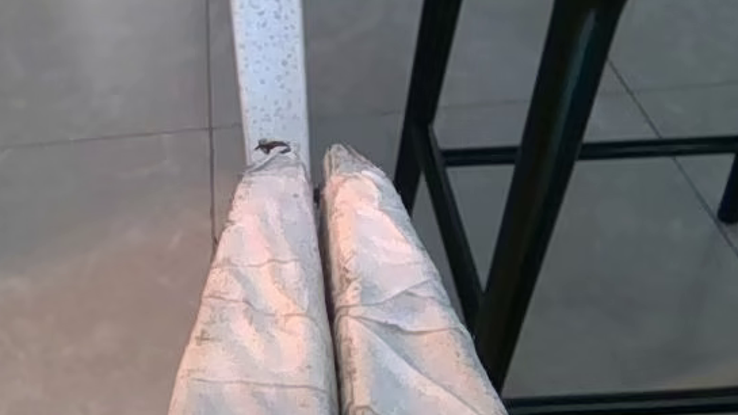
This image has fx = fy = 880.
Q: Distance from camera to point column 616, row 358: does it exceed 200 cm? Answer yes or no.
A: no
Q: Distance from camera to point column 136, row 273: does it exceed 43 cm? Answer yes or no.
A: yes
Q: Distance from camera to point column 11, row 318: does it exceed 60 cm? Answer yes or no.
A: yes
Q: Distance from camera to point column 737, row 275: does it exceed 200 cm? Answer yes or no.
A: no
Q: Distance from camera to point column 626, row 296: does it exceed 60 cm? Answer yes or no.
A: yes
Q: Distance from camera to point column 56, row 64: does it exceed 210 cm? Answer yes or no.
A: no
